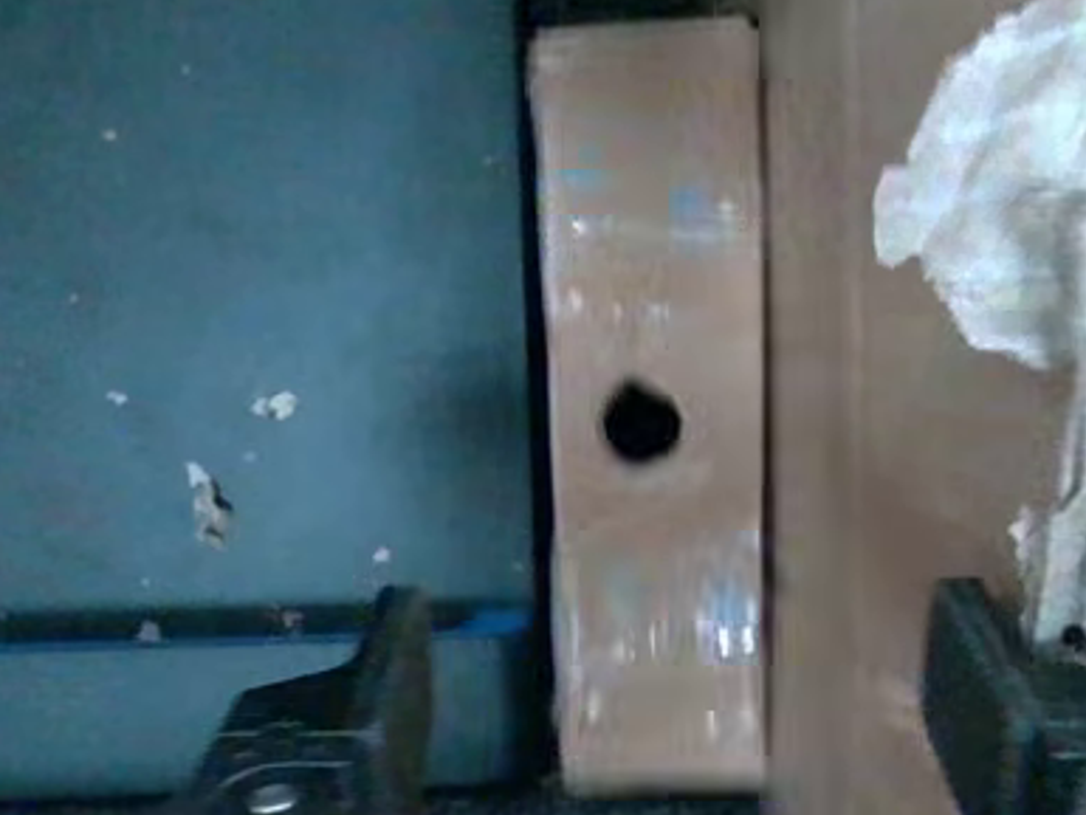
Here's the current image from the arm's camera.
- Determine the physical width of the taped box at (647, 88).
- Close to 4.1 centimetres.
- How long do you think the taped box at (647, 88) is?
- Maybe 14.9 centimetres.
